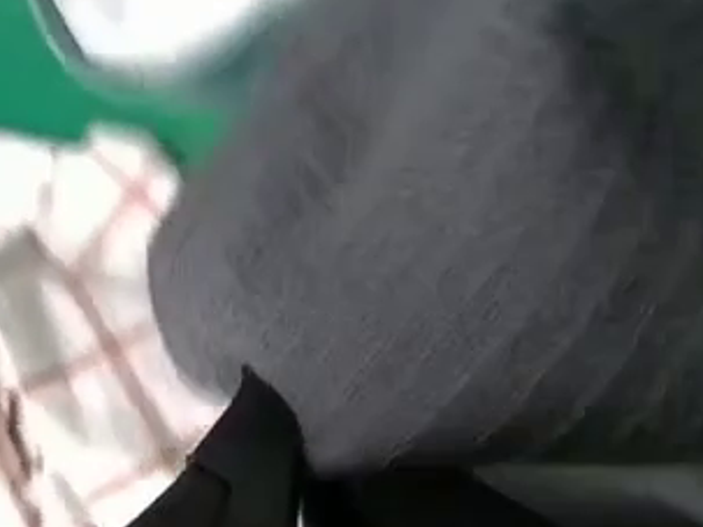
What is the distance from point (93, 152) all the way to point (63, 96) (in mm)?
55

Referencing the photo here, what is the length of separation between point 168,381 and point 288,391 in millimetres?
225

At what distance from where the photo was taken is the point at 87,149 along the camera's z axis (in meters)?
0.363

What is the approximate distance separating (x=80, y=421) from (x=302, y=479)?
239 millimetres

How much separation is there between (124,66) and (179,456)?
5.98 inches

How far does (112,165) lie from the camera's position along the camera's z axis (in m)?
0.355

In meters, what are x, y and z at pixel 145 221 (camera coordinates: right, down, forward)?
(-0.097, -0.020, 0.343)

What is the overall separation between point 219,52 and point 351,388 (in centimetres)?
15.8

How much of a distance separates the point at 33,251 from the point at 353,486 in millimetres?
316

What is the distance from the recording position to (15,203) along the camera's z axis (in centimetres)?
39.3

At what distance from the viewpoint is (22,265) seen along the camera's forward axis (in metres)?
0.333

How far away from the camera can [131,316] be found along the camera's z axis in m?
0.317

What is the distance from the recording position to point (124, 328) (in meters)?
0.315

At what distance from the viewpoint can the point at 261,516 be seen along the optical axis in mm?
63

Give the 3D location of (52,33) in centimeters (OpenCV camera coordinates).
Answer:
(-10.2, -7.9, 24.4)

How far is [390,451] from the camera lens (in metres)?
0.078

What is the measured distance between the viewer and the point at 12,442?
0.312 meters

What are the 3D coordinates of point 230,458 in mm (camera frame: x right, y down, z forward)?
(-12, 19, 73)
